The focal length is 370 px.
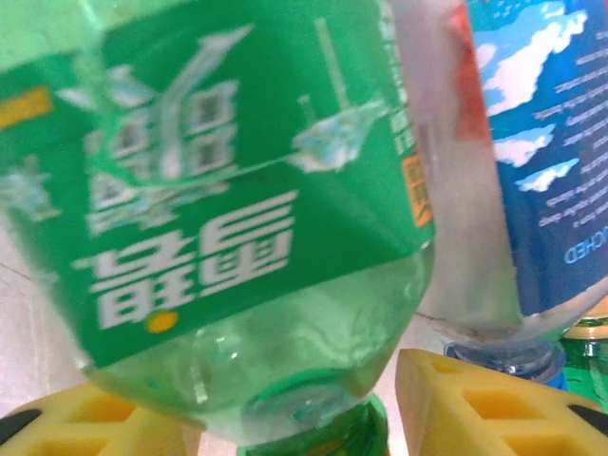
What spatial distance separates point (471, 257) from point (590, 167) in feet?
0.090

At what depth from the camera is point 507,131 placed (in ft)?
0.205

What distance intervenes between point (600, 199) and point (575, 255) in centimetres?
1.2

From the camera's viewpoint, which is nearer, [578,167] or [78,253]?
[78,253]

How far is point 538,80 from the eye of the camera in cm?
6.2

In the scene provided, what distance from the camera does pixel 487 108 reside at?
0.062 m

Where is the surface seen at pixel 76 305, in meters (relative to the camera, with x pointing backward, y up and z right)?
(-0.045, -0.009, -0.027)

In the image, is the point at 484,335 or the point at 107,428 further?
the point at 484,335

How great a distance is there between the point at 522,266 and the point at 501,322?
0.045 ft

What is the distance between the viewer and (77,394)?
0.067 m

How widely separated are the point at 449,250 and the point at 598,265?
0.030 meters

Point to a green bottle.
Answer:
(237,190)

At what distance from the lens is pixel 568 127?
2.58 inches

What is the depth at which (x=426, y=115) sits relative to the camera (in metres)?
0.067

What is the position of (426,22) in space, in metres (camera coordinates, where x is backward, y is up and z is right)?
(-0.061, 0.034, 0.021)

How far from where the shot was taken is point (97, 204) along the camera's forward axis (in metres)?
0.043

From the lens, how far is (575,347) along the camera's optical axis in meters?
0.118
